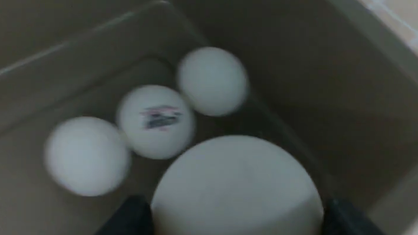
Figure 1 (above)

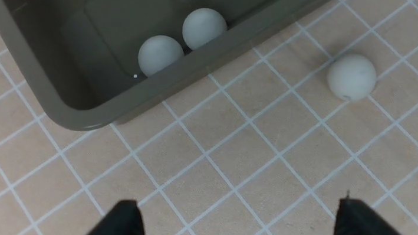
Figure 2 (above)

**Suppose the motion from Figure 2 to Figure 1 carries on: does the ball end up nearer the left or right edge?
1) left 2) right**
1

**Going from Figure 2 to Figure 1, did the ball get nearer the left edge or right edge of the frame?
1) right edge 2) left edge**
2

